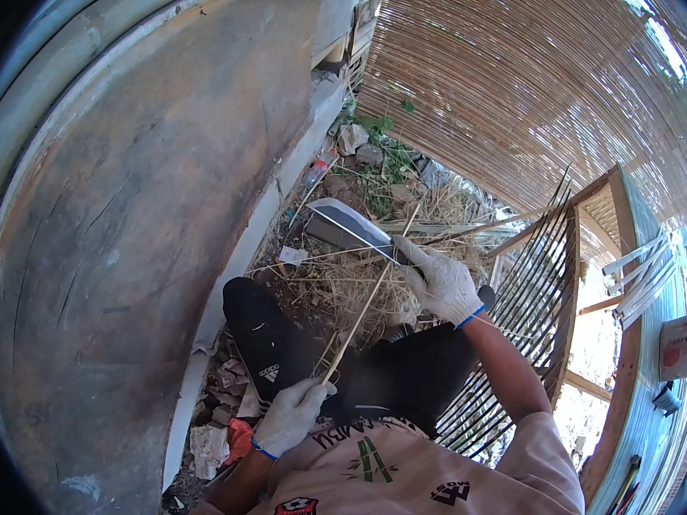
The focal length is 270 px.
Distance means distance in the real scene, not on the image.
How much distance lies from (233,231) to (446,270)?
0.562 m

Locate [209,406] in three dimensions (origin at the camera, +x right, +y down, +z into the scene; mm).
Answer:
(-500, 542, 764)

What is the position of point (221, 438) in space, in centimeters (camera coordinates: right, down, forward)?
(-44.8, 64.1, 70.3)

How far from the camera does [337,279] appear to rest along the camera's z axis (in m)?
1.002

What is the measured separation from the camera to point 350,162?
1.154m

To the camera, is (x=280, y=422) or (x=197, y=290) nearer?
(x=280, y=422)

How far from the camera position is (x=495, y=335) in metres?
0.350

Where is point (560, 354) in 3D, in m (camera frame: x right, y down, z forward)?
(0.538, 0.249, 0.463)

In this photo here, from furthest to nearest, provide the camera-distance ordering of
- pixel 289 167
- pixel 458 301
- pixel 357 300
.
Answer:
pixel 357 300
pixel 289 167
pixel 458 301

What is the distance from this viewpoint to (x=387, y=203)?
115.7 cm

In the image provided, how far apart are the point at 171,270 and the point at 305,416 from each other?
14.53 inches

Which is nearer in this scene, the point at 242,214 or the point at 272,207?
the point at 242,214

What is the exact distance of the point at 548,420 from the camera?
241mm

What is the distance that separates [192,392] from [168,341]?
0.313m

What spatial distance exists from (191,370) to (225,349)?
0.168m

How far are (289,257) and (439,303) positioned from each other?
0.717 meters

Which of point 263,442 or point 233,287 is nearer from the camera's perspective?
point 263,442

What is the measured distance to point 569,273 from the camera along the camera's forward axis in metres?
0.551

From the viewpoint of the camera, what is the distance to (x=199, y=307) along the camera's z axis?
2.015 ft

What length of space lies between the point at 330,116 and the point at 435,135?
0.502 metres

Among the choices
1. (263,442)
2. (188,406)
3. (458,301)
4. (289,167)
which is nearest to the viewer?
(263,442)

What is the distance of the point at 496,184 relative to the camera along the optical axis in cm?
115.9

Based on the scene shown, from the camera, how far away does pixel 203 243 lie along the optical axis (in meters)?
0.555
